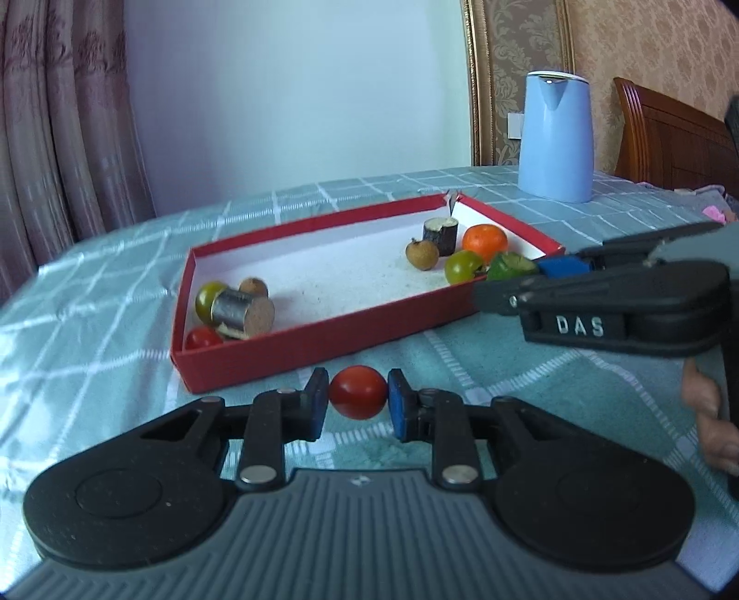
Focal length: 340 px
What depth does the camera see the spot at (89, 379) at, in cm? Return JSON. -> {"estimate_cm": 20.1}
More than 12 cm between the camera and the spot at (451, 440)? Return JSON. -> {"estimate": false}
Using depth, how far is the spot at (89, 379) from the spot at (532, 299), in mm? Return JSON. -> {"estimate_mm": 297}
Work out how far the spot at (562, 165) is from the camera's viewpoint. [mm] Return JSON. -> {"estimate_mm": 479}
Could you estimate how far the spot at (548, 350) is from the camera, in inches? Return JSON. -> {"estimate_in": 8.0}
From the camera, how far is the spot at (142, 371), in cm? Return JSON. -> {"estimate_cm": 21.1}
